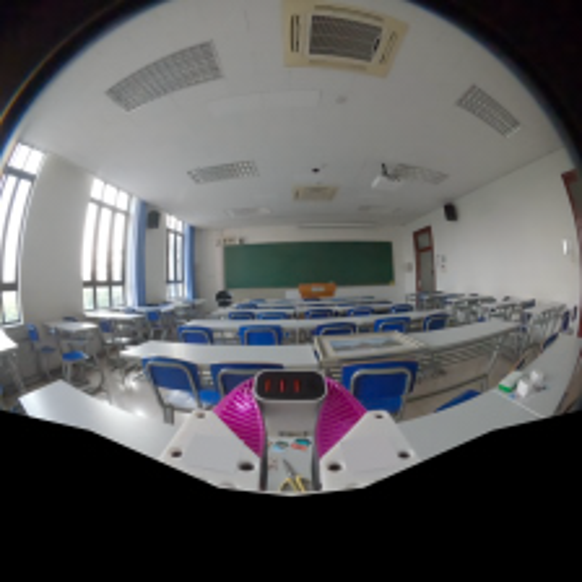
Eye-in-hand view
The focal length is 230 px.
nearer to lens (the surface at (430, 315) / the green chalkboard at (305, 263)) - the surface at (430, 315)
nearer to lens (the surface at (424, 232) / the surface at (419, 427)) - the surface at (419, 427)
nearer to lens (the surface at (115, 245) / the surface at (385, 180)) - the surface at (385, 180)
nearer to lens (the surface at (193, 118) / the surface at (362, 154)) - the surface at (193, 118)
